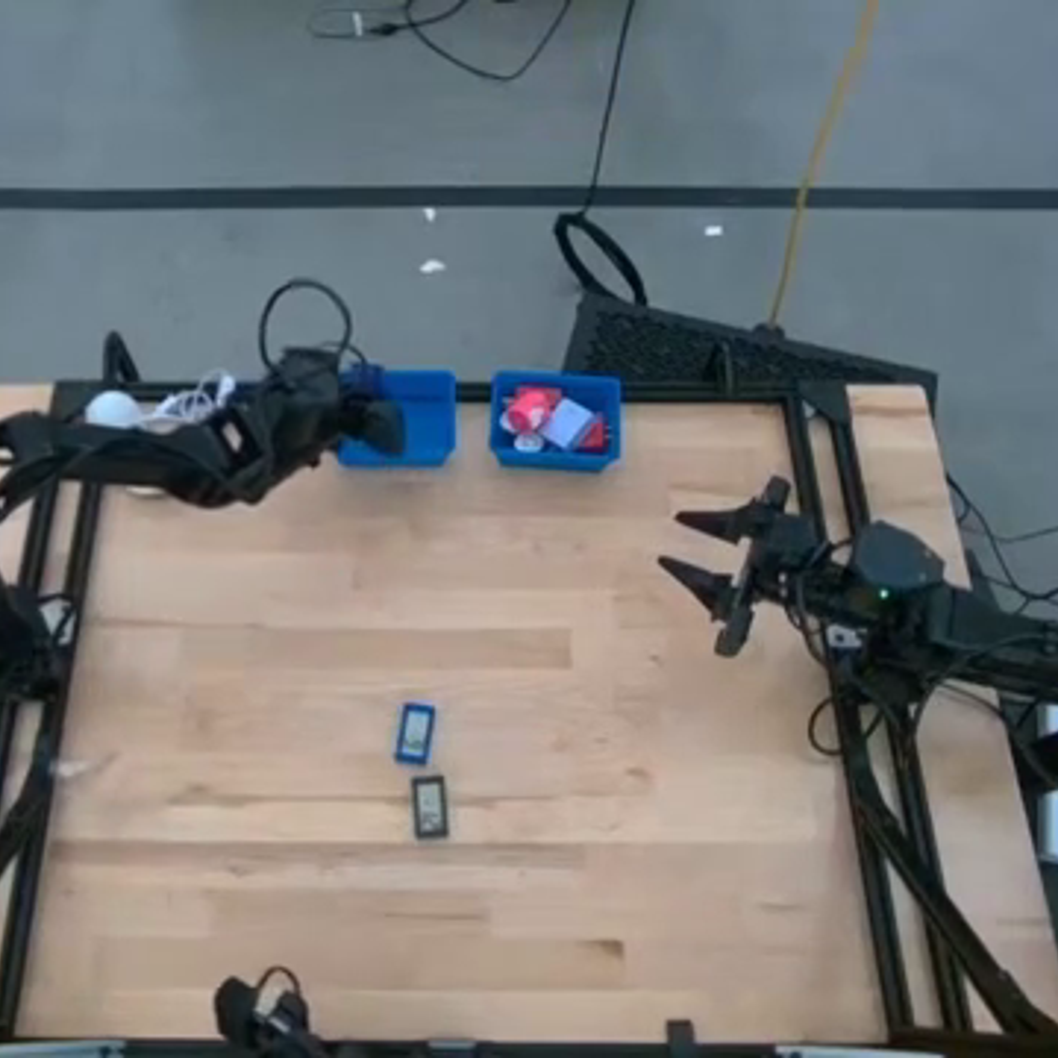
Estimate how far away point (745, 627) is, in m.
0.854
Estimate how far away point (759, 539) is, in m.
0.905
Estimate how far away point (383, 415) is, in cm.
95.9
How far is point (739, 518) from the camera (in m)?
0.910
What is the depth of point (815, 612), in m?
0.884
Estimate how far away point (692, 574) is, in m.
0.898
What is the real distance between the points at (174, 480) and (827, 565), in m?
0.611
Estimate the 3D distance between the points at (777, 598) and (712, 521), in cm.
9.6
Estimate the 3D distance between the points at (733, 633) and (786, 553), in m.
0.086
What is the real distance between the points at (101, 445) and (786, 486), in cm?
63.7
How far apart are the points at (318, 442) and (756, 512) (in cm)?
44.2
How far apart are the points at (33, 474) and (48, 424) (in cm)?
4.3
